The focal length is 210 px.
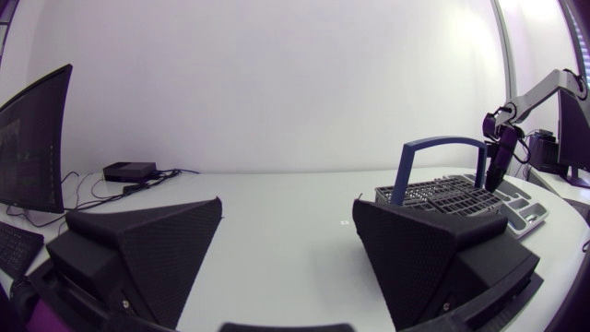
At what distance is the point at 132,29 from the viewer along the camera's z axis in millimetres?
643

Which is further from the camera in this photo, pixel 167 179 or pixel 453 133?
pixel 453 133

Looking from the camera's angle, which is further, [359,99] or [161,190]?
[359,99]

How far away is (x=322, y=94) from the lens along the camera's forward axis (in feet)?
2.472

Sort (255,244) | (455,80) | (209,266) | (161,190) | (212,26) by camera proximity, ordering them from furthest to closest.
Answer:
(455,80), (212,26), (161,190), (255,244), (209,266)

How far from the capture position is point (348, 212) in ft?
1.586

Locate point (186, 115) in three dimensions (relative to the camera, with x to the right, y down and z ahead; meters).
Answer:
(-0.393, -0.137, 0.752)

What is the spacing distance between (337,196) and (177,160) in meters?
0.646

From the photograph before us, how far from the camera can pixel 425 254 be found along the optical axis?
48 millimetres

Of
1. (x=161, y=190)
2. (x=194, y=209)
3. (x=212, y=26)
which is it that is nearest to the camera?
(x=194, y=209)

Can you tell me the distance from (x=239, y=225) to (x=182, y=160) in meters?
0.498

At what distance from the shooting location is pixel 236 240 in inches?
14.92

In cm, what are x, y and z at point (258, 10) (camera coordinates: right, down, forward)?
(-10.6, -53.5, 66.7)

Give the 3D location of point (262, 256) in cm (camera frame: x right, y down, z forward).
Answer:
(-4.2, 18.7, 33.2)

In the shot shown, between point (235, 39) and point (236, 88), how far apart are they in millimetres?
196

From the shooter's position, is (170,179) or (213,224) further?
(170,179)

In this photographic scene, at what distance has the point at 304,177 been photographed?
756 millimetres

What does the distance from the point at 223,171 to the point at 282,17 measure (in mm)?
642

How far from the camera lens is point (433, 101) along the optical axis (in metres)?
0.769

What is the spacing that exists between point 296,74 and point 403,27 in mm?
537

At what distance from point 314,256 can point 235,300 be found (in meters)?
0.158

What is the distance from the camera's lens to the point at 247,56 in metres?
0.711

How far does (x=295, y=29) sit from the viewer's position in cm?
69.1
